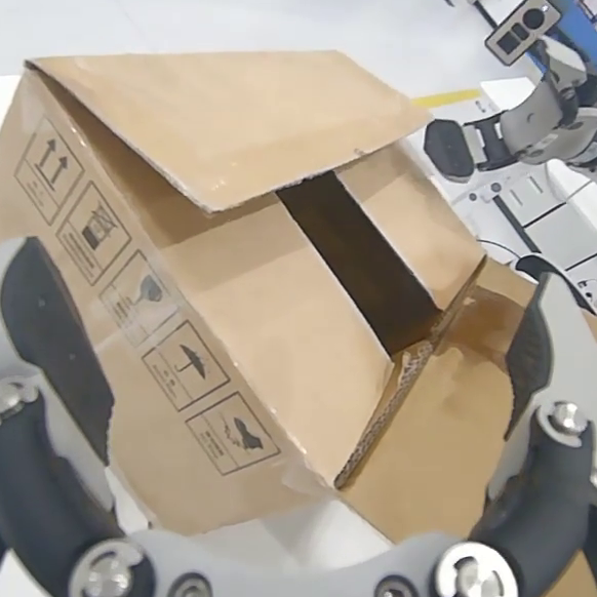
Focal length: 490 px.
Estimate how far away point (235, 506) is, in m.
0.25
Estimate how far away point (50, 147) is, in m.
0.23
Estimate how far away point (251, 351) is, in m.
0.23
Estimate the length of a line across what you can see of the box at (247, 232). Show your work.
Real size ≈ 28.4 cm
Edge pixels: (238, 521), (254, 53)
Size in pixels = sqrt((254 - 238)^2 + (521 - 53)^2) = 468 px
